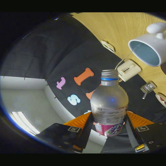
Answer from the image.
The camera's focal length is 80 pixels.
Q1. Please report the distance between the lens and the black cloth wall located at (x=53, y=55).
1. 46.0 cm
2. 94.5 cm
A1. 2

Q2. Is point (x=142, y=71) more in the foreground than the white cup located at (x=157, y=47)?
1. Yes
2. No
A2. 2

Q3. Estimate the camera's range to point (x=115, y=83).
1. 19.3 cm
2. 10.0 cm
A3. 2

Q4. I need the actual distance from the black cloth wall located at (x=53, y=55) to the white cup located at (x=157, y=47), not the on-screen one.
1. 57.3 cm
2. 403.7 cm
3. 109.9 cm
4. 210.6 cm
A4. 3

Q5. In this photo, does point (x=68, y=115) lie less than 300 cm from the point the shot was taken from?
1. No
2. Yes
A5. 2

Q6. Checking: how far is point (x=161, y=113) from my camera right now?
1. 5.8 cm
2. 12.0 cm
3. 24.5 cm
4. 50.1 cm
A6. 4

